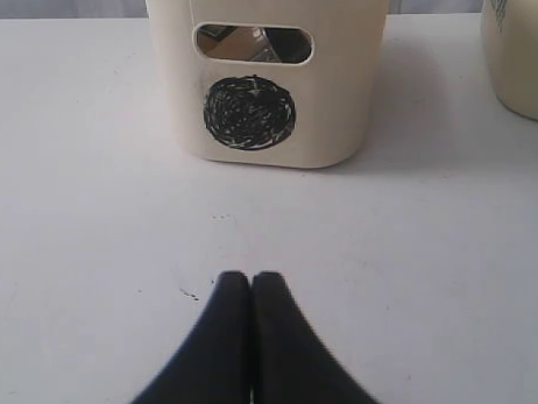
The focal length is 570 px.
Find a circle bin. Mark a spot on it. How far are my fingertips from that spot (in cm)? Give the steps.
Where the fingertips would meet: pixel (250, 313), depth ≈ 12.0 cm
Circle bin: pixel (242, 111), depth ≈ 40.6 cm
Ahead = object depth - fingertip depth = 40.6 - 12.0 = 28.6 cm
Right of the fingertips ≈ -0.1 cm
Down from the fingertips ≈ -6.7 cm
Total distance = √(ahead² + right² + down²) = √(28.6² + (-0.1)² + (-6.7)²) = 29.4 cm
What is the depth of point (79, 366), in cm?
29.8
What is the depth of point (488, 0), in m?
0.566
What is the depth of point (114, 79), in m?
0.578
